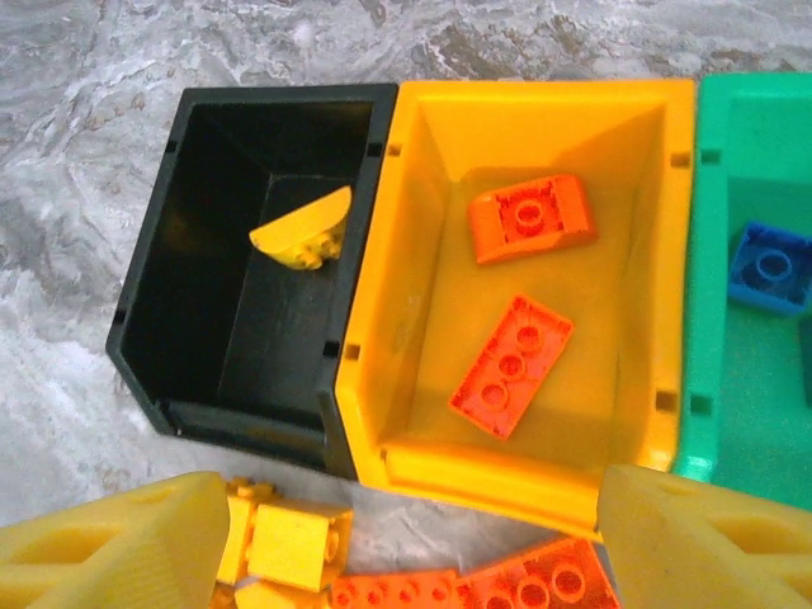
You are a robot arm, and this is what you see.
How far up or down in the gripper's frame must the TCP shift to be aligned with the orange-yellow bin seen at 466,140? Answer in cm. up by 4.2 cm
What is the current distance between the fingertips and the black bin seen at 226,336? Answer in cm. 23.4 cm
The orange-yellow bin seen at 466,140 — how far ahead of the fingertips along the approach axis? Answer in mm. 181 mm
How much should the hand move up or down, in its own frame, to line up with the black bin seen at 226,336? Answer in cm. down by 7.3 cm
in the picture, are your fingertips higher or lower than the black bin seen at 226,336 lower
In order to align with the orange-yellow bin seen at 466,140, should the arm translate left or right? right
